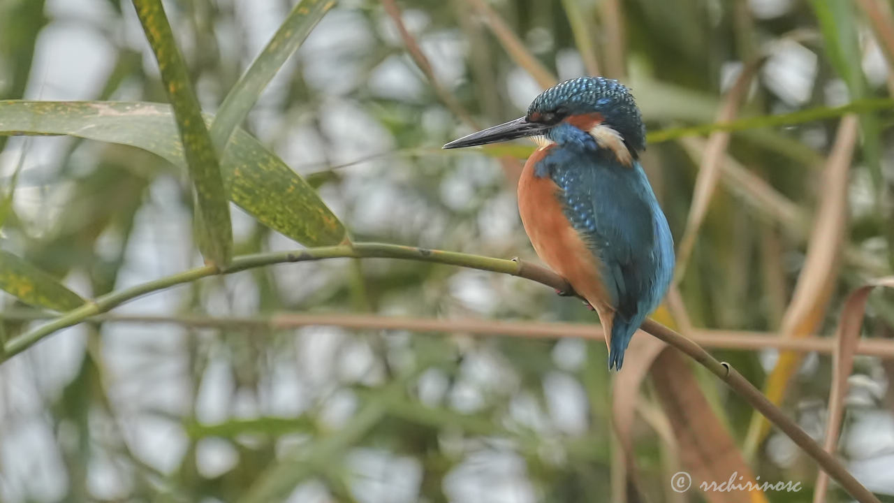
camera to the spot at 825,249 longer than camera to the kingfisher perched on branch?
Yes
Please tell me the depth of the spot at 253,82 as seen from the camera. Report lengths in centimeters.
~48.4 centimetres
How far from the spot at 253,82 is the kingfisher perched on branch at pixel 592,200 (centimeters)?
~16.4 centimetres
Depth estimate for the spot at 686,387, please. Report lengths in centimeters.
~59.8 centimetres
Please report the distance between the lens and the spot at 830,18. Report lengths in centimeters.
~62.4 centimetres
Taking depth into account, what's the distance between the spot at 825,249 and the spot at 830,18 (centimeters)?
~12.2 centimetres
